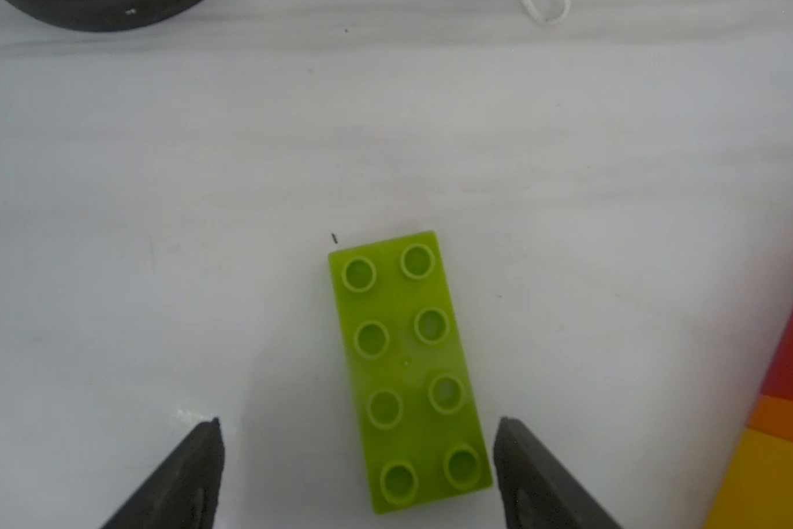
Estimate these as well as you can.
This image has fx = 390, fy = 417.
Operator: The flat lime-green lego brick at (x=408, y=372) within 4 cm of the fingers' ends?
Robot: yep
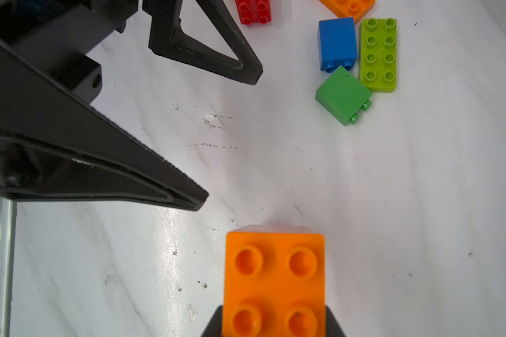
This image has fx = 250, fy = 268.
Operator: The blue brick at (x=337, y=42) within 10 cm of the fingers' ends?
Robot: nope
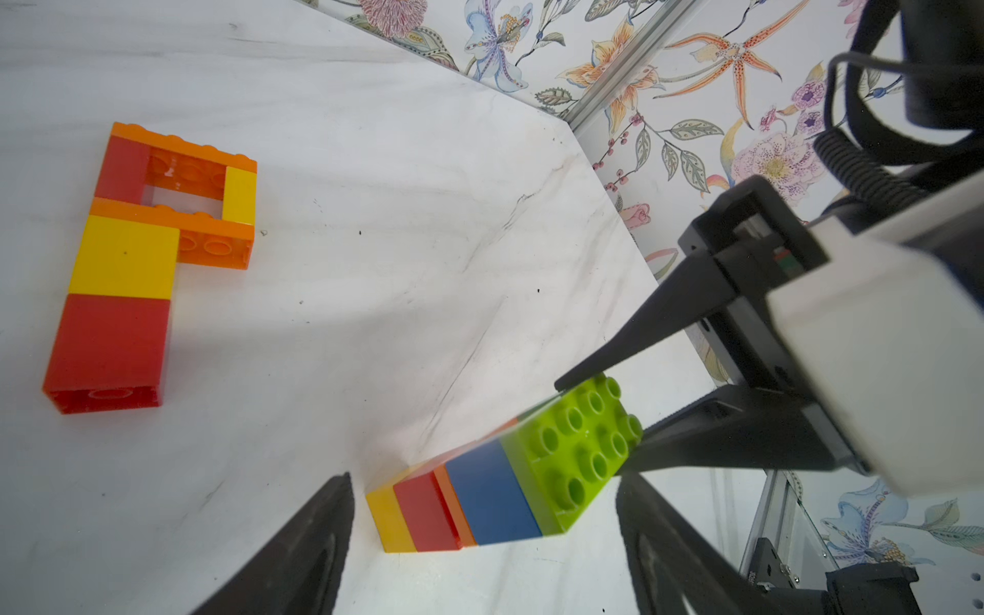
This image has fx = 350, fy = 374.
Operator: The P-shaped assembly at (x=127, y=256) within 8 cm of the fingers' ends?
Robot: nope
